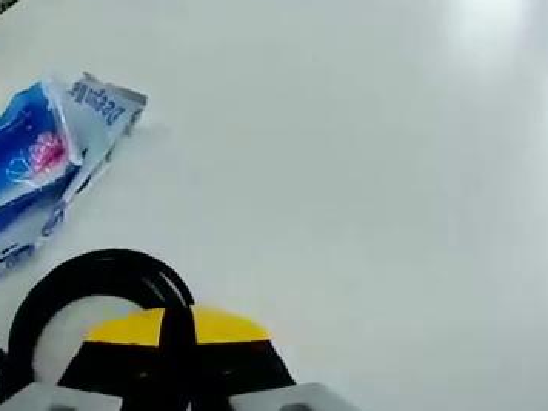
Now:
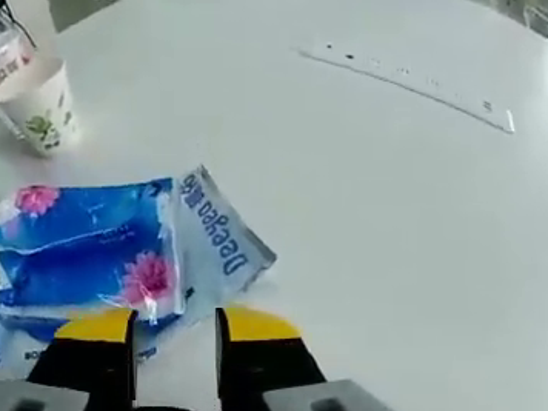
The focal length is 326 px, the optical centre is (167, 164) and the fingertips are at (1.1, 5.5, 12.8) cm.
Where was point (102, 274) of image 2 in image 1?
[12, 162]
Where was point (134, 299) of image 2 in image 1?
[39, 170]
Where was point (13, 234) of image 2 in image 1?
out of view
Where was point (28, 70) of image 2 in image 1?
out of view
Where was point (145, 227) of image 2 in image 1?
[37, 106]
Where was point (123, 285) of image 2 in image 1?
[29, 163]
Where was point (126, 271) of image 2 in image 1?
[30, 152]
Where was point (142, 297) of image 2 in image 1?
[45, 167]
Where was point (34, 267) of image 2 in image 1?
out of view
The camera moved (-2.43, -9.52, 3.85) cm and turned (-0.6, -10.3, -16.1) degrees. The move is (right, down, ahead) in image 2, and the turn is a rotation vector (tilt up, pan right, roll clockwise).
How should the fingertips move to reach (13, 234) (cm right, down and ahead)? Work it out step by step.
Same point in image 1: out of view, so can't triangulate
Estimated depth: about 20.4 cm
Right of the camera: about -10.7 cm
Down from the camera: about 4.9 cm
From the fingertips = (right, down, depth) - fingertips = (-10.7, 4.9, 20.4) - (1.1, 5.5, 12.8) = (-11.8, -0.6, 7.6) cm
Between the fingers? no
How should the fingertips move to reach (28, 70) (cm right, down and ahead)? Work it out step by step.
Same point in image 1: out of view, so can't triangulate
Estimated depth: about 29.4 cm
Right of the camera: about -13.8 cm
Down from the camera: about -9.4 cm
From the fingertips = (right, down, depth) - fingertips = (-13.8, -9.4, 29.4) - (1.1, 5.5, 12.8) = (-14.9, -14.9, 16.6) cm
Between the fingers? no
